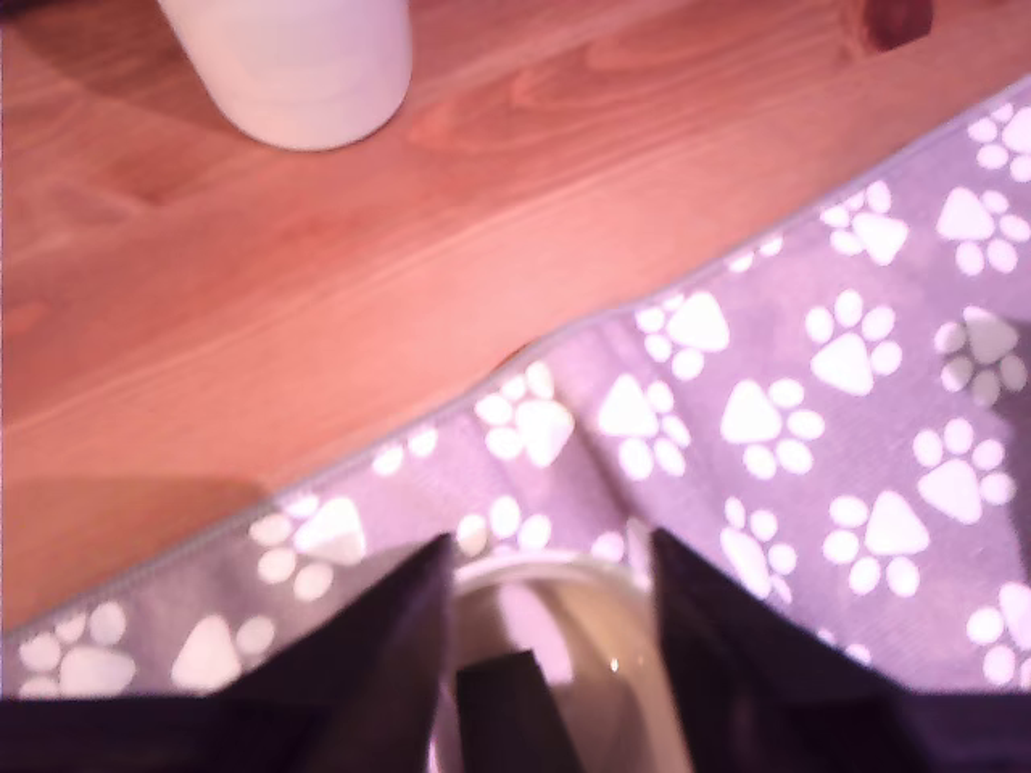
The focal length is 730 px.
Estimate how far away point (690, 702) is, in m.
0.108
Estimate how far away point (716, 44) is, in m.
0.264
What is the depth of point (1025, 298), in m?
0.244
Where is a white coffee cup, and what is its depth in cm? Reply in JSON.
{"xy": [306, 73], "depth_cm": 20.9}
